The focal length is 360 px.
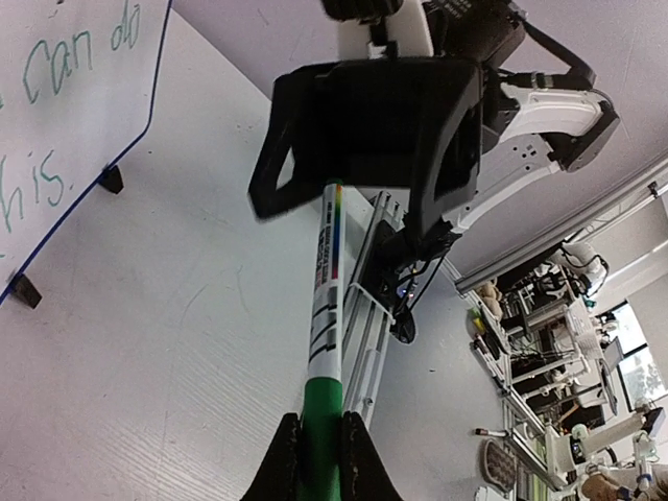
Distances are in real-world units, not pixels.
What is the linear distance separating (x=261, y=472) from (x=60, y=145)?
0.901ft

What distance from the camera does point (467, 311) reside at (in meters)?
0.828

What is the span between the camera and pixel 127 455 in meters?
0.220

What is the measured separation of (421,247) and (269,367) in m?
0.325

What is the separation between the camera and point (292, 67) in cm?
65.6

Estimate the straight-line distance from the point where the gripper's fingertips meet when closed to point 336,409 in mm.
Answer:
7

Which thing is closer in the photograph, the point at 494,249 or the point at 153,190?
the point at 153,190

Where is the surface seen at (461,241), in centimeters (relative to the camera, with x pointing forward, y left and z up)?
(79.6, -32.1, 0.6)

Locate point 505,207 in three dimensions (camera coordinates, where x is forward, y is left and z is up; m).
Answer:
(0.717, -0.400, 0.082)

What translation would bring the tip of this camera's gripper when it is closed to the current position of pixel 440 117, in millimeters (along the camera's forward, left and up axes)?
(29, -43, 99)

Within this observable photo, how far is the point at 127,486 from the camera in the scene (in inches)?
8.06

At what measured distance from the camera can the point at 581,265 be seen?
75.02 inches

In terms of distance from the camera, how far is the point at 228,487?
0.262 metres

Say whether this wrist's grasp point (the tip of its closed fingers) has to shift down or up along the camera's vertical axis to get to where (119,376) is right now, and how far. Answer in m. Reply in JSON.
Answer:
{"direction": "down", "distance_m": 0.060}

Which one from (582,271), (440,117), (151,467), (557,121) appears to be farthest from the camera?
(582,271)

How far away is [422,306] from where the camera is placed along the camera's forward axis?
671 mm

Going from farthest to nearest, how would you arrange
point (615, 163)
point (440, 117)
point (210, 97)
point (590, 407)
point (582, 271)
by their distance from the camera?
point (590, 407), point (582, 271), point (615, 163), point (210, 97), point (440, 117)

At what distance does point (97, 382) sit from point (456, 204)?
11.47 inches

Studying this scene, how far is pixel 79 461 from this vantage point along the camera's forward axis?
0.190 meters

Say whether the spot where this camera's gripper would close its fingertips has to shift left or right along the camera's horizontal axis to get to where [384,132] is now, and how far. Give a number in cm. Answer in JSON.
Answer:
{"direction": "right", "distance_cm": 2.9}

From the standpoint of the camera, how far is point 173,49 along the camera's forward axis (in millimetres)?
534

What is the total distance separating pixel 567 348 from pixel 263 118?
2.337 metres

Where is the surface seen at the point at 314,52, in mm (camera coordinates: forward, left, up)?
(631, 21, 376)

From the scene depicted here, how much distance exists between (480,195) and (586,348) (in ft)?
6.141

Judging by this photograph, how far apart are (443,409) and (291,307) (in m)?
0.341

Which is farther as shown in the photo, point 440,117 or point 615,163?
point 615,163
